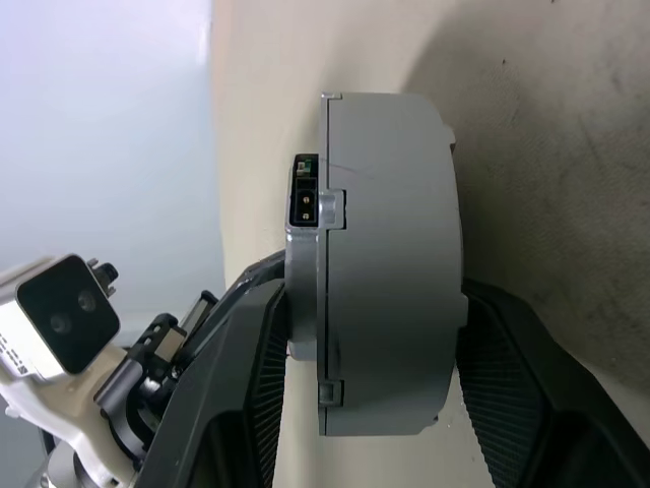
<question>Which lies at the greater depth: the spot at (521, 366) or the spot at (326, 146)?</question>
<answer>the spot at (326, 146)</answer>
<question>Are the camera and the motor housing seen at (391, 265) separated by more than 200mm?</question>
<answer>no</answer>
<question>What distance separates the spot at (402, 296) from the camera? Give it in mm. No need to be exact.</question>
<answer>77mm</answer>
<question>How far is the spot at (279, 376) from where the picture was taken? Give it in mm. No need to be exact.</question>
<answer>80mm</answer>
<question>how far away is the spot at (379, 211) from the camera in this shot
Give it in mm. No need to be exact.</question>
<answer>78mm</answer>
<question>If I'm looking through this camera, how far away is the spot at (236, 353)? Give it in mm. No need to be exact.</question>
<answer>68mm</answer>
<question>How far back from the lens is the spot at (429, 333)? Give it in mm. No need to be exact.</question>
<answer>77mm</answer>
